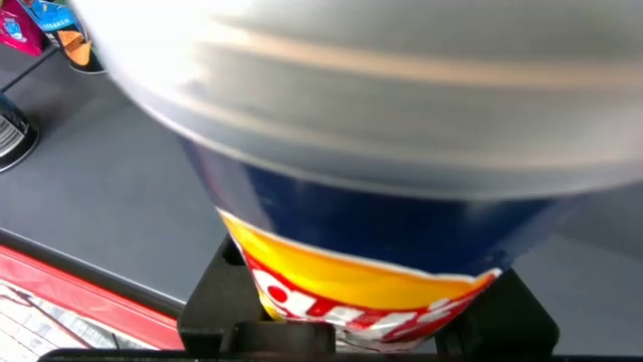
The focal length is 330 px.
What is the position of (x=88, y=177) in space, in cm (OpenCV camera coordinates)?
(-18.5, -0.5, 26.3)

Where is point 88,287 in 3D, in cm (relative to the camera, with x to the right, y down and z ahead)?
(-15.5, 6.9, 22.0)

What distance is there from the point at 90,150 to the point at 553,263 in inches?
14.62

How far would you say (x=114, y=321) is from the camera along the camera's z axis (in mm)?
225

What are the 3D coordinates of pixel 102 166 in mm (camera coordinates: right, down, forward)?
(-178, -14, 269)

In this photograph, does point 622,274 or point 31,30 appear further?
point 31,30

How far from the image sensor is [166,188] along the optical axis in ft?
0.849

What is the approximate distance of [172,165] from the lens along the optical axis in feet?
0.893

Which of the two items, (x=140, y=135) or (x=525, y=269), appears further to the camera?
(x=140, y=135)

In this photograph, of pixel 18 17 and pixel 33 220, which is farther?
pixel 18 17

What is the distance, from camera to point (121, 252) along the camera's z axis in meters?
0.227

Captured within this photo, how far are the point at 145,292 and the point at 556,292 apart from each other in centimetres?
27.2

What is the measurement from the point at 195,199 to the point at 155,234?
0.123 feet

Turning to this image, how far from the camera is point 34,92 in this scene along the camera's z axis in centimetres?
31.6

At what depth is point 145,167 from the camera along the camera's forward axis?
270 millimetres

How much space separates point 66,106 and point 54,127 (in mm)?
27

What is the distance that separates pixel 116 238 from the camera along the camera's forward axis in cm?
23.3

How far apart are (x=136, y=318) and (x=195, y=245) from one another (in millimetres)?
58

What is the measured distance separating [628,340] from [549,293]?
0.047 metres

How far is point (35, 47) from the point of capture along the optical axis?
0.345 meters

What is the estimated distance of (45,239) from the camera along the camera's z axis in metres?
0.231
